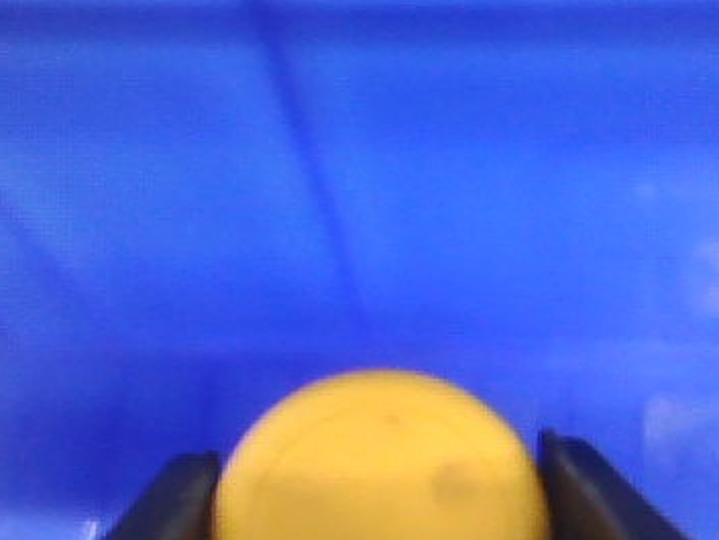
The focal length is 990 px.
Distance from camera to the surface at (302, 49): does it exceed 5 centimeters? Return a boolean.
True
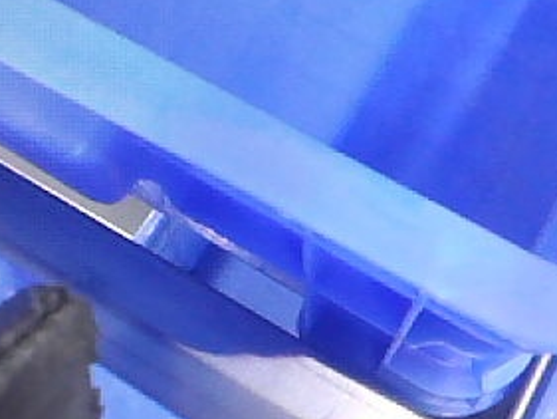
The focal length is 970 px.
Distance from camera to the surface at (476, 64): does it exceed 50 centimeters? Return a boolean.
False
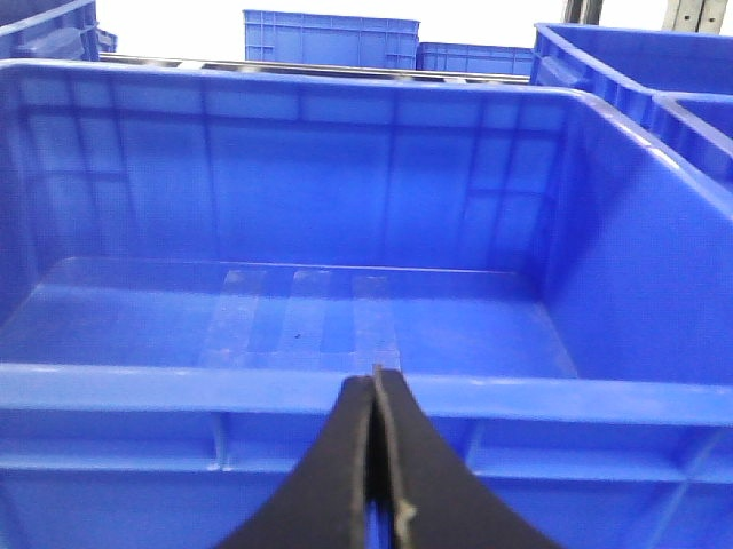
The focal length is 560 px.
Distance from camera to the surface at (49, 245): does it exceed 110 centimeters? Return a boolean.
False
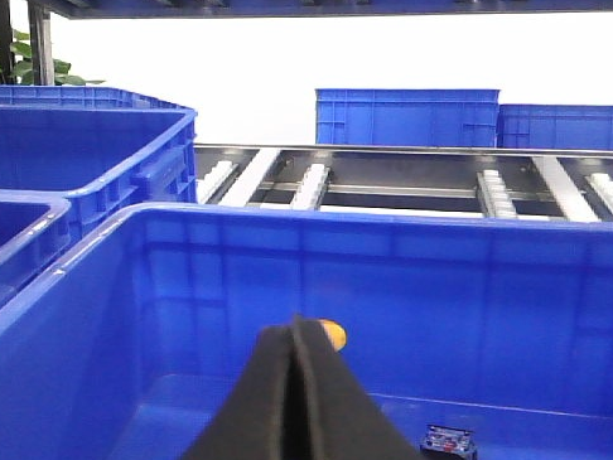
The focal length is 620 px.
Distance from camera to the surface at (421, 175): does it exceed 50 centimeters? Return a boolean.
True
